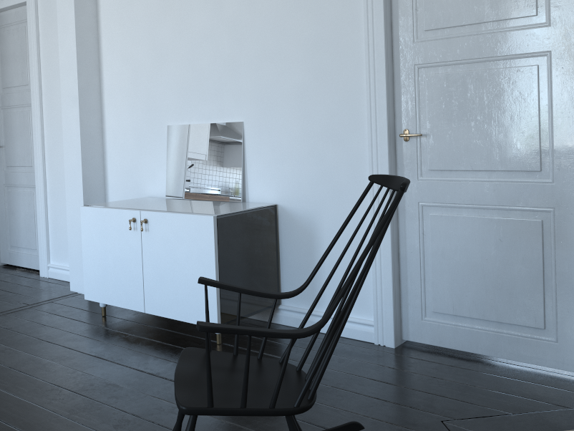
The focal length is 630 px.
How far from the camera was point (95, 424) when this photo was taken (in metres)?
2.68

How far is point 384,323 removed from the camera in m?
3.45

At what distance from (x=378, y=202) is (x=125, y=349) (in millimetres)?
1609

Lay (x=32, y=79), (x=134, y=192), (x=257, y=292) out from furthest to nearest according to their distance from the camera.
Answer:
(x=32, y=79) > (x=134, y=192) > (x=257, y=292)

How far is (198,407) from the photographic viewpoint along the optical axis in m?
1.88

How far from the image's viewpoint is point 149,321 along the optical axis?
4.07 meters

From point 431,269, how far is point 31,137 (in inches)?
151

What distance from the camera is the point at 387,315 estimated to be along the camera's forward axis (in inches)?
135

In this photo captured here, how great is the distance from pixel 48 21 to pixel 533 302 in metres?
4.23

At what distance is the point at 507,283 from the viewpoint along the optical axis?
3.09m

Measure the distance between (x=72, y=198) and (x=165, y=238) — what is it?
149 centimetres

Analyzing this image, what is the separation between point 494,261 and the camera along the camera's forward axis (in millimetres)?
3116

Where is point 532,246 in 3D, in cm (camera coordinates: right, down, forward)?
(115, 14, 299)

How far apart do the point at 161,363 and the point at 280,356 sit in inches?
24.1

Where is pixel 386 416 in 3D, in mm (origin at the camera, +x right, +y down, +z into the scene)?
(402, 809, 2656)

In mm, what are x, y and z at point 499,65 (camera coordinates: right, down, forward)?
(1020, -716, 2966)

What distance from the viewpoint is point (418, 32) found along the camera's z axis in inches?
126

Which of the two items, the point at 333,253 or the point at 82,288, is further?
the point at 82,288

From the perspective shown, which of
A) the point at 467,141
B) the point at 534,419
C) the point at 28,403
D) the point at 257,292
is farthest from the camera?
the point at 467,141

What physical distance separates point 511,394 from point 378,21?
1.89 m

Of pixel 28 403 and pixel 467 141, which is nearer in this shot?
pixel 28 403

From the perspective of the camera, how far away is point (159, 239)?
367cm
